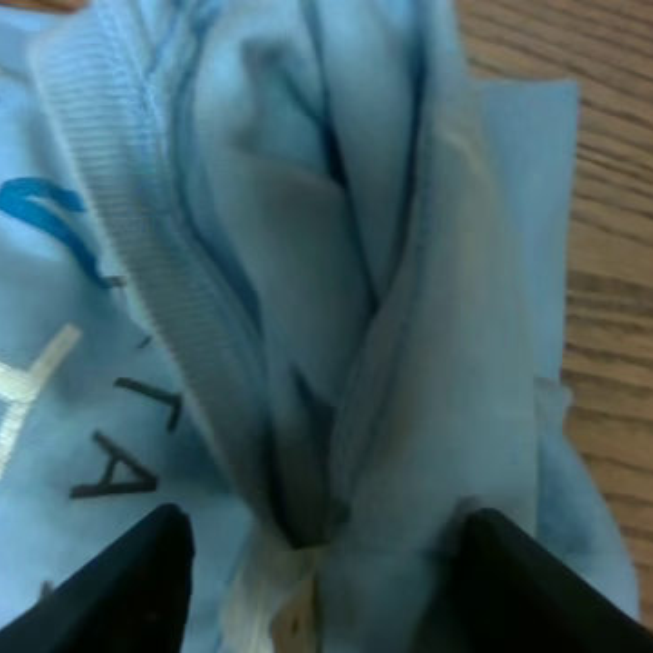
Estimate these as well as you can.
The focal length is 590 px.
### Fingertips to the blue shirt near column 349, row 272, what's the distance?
1.7 in

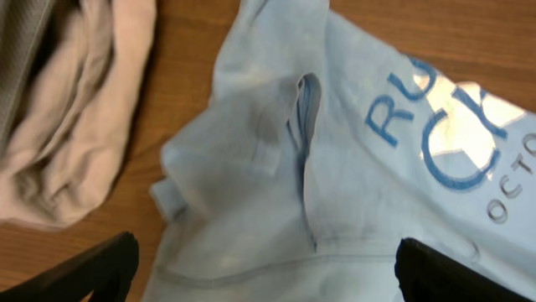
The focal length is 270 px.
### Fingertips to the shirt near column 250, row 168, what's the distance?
3.8 in

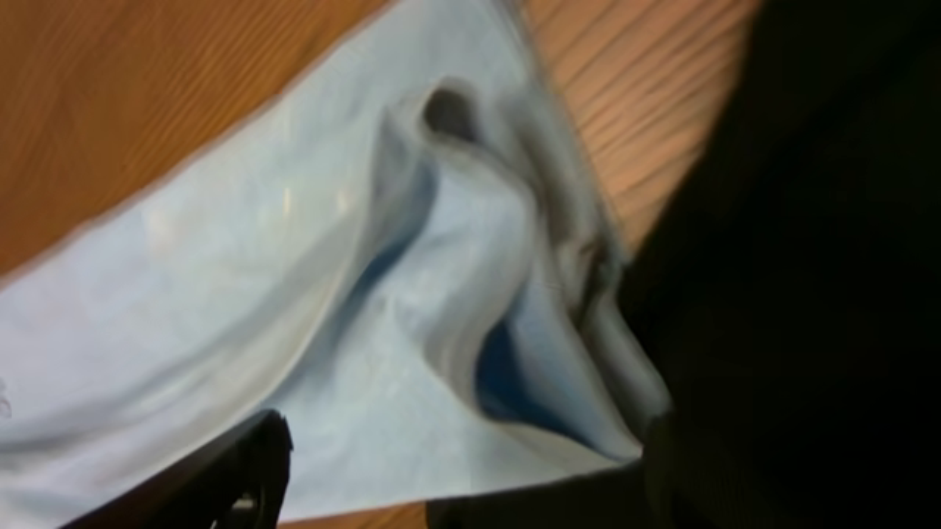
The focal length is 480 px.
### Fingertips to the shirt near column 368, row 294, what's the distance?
4.9 in

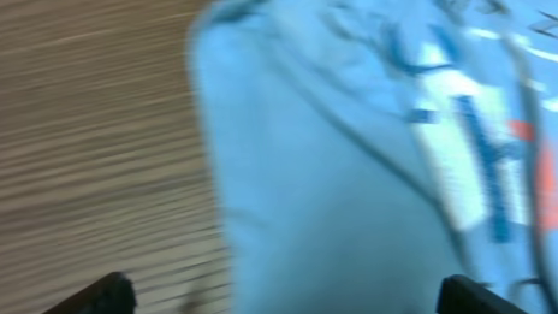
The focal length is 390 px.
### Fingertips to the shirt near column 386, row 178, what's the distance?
3.1 in

